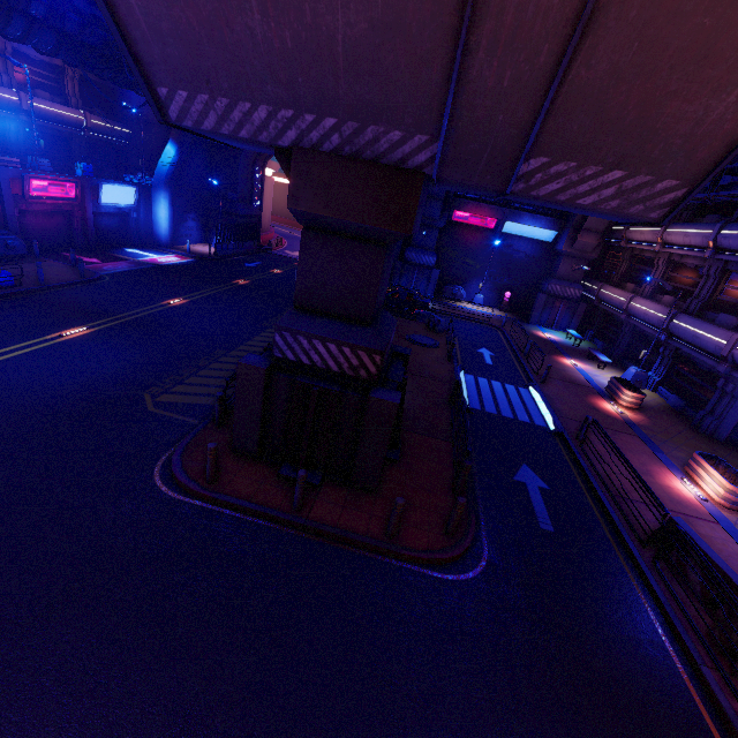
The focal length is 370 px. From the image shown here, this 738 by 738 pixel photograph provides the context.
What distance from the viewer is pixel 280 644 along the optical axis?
20.2 feet

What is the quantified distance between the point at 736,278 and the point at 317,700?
25136 millimetres

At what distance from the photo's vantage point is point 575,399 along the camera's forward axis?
60.2 ft

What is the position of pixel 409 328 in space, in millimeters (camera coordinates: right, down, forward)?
(2680, -2680, 24156)

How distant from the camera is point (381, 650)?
6355 mm

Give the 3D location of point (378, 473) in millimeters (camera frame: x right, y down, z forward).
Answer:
(247, 2634, 9312)

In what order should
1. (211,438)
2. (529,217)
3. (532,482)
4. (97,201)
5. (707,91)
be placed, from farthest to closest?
(529,217)
(97,201)
(532,482)
(211,438)
(707,91)

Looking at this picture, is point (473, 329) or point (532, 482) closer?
point (532, 482)

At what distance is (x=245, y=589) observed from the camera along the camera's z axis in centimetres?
685

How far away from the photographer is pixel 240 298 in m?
23.5

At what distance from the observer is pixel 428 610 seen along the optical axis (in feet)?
23.6

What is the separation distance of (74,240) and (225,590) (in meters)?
30.2

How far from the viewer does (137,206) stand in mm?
30578

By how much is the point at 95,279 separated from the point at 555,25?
24.1 meters

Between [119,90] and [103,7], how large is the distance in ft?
122

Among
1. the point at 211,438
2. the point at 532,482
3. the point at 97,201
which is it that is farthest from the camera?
the point at 97,201

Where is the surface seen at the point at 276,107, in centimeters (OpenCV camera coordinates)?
(-170, -479, 677)

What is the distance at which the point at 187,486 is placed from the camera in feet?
28.1

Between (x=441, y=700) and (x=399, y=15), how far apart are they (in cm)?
1020

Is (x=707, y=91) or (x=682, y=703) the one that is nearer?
(x=707, y=91)

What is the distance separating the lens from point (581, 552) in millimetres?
9344

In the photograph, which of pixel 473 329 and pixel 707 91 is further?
pixel 473 329

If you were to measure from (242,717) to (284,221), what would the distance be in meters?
79.8
